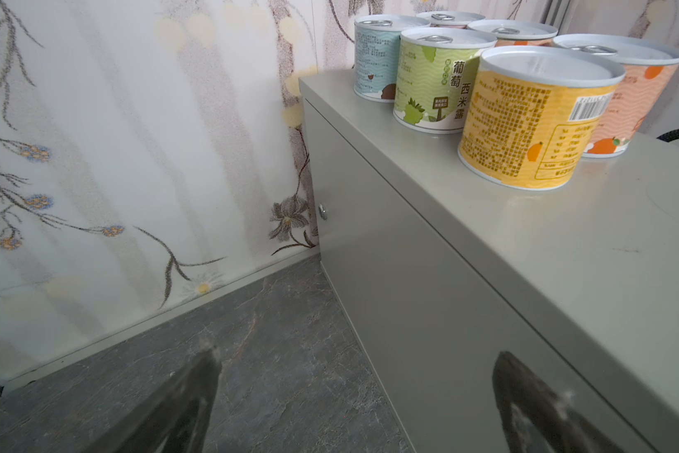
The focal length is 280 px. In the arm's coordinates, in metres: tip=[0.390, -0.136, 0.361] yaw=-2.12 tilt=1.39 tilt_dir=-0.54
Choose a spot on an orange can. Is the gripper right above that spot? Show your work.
Orange can: pixel (651, 61)
Going straight down, the gripper lands: below the image
Offset right in the image ≈ 0.180 m
Offset up in the image ≈ 0.133 m
Image right, in the arm's axes = (cos(yaw), sin(yaw)) = (cos(-2.12), sin(-2.12)) = (-0.522, -0.853)
Image up, in the arm's axes = (-sin(yaw), cos(yaw)) = (0.853, -0.522)
Move = offset right * image right + offset up * image up = 0.180 * (-0.522, -0.853) + 0.133 * (0.853, -0.522) = (0.019, -0.223) m
Goal = tip + move = (0.390, -0.136) + (0.019, -0.223) = (0.409, -0.359) m
Length of the move = sqrt(0.019^2 + (-0.223)^2) = 0.224 m
Lined up (within 0.02 m)? 0.224 >= 0.02, so no
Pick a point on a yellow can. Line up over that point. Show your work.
Yellow can: pixel (544, 90)
Going straight down, the gripper lands: below the image
Offset right in the image ≈ 0.101 m
Offset up in the image ≈ 0.102 m
Image right, in the arm's axes = (cos(yaw), sin(yaw)) = (cos(-2.12), sin(-2.12)) = (-0.522, -0.853)
Image up, in the arm's axes = (-sin(yaw), cos(yaw)) = (0.853, -0.522)
Move = offset right * image right + offset up * image up = 0.101 * (-0.522, -0.853) + 0.102 * (0.853, -0.522) = (0.034, -0.139) m
Goal = tip + move = (0.390, -0.136) + (0.034, -0.139) = (0.424, -0.275) m
Length of the move = sqrt(0.034^2 + (-0.139)^2) = 0.143 m
Lined up before the move (within 0.02 m)? 0.143 >= 0.02, so no
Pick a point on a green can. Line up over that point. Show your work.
Green can: pixel (440, 54)
Going straight down, the gripper lands: below the image
Offset right in the image ≈ 0.064 m
Offset up in the image ≈ 0.174 m
Image right, in the arm's axes = (cos(yaw), sin(yaw)) = (cos(-2.12), sin(-2.12)) = (-0.522, -0.853)
Image up, in the arm's axes = (-sin(yaw), cos(yaw)) = (0.853, -0.522)
Move = offset right * image right + offset up * image up = 0.064 * (-0.522, -0.853) + 0.174 * (0.853, -0.522) = (0.115, -0.145) m
Goal = tip + move = (0.390, -0.136) + (0.115, -0.145) = (0.505, -0.281) m
Length of the move = sqrt(0.115^2 + (-0.145)^2) = 0.185 m
Lined up before the move (within 0.02 m)? 0.185 >= 0.02, so no
